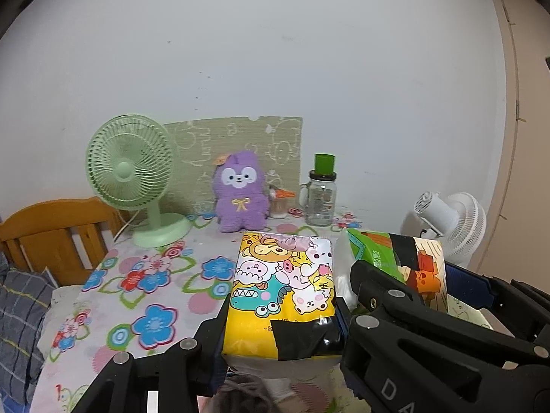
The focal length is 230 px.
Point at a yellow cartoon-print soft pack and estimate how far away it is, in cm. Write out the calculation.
Location: (284, 279)
Edge pixels: (231, 292), (331, 301)
Apparent span = √((331 - 231)² + (301 - 292)²) = 100 px
Physical span ≈ 4.6 cm
Distance from the camera = focal length · physical span / apparent span = 230 · 4.6 / 100 = 10.6 cm
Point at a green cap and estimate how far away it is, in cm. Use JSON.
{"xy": [323, 162], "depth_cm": 55.6}
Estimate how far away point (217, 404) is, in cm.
20.8
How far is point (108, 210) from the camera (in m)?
0.579
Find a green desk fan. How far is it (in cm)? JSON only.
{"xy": [128, 155], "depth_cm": 36.7}
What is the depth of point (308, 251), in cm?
12.6
